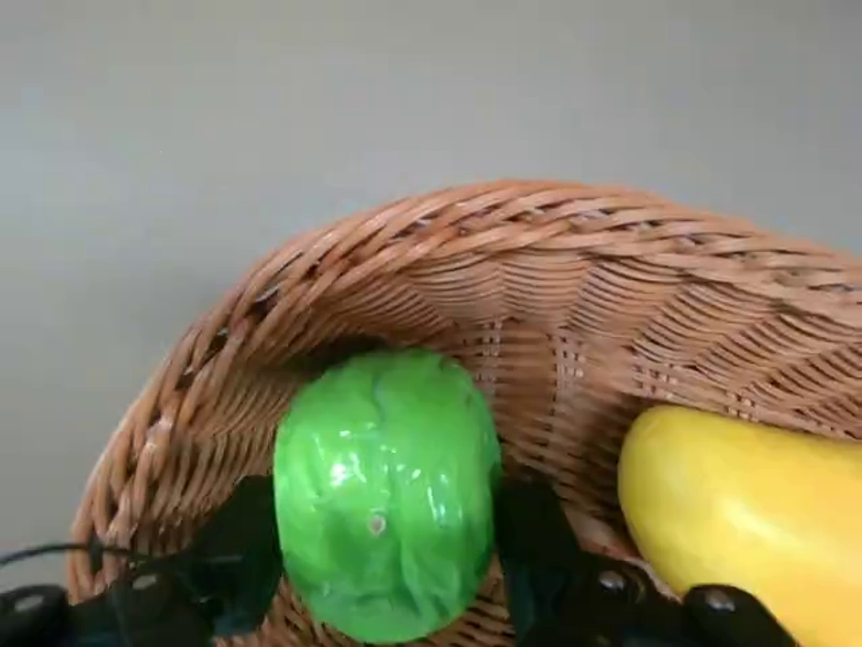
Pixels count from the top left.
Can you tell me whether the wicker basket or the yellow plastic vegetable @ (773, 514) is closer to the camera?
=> the yellow plastic vegetable
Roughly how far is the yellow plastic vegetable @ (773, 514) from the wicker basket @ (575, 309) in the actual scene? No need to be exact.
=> about 77 millimetres
